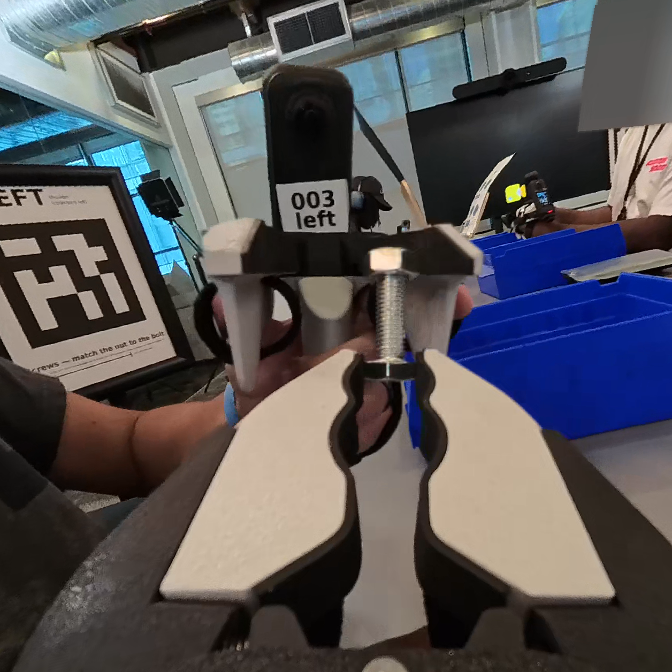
the surface at (185, 256) rearward offset from the surface at (366, 215) (inches) = 139.2
distance the surface at (301, 254) to the surface at (366, 215) (inches) = 47.9
farther one between the surface at (146, 349) and the surface at (319, 294) = surface at (146, 349)
distance from camera to the surface at (223, 548) (inches) = 2.7
the surface at (301, 254) z distance from camera (inches) = 8.5
lens-to-surface at (240, 131) distance (inches) = 205.4
